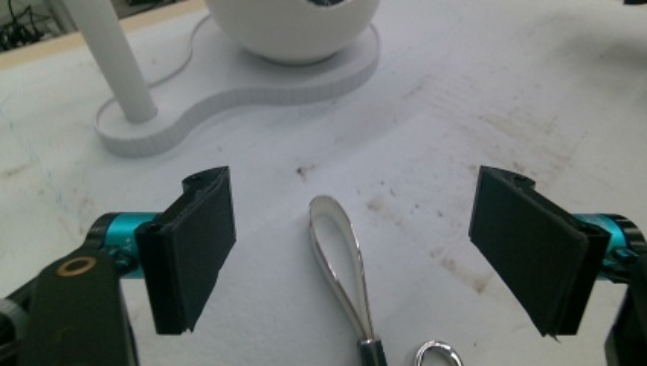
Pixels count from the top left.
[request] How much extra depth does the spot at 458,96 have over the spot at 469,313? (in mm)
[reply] My estimate is 116 mm.
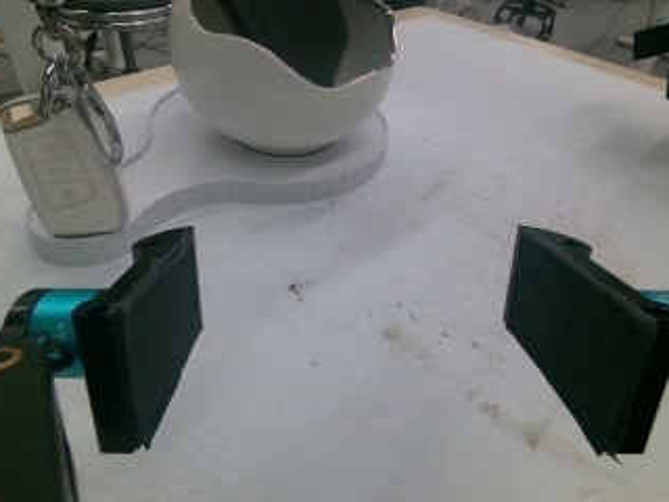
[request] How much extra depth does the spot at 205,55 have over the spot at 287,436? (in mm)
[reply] My estimate is 60 mm.
